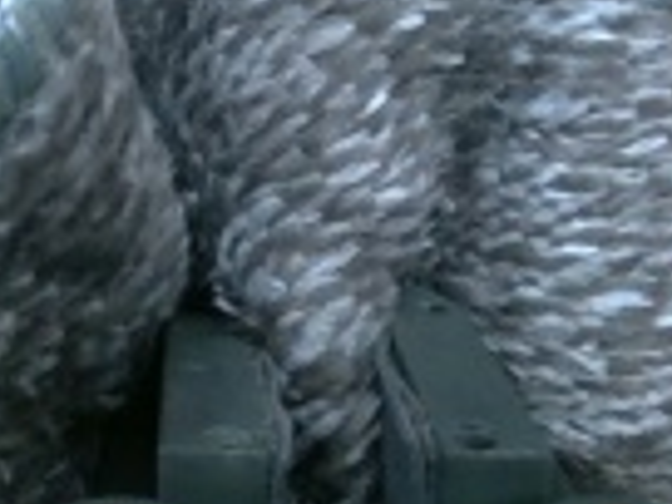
The depth of pixel [486, 249] is 0.099 meters.
From the viewpoint of this photo, pixel [664, 323] is 0.095 meters away.
Pixel [511, 46] sits 0.098 meters from the camera.
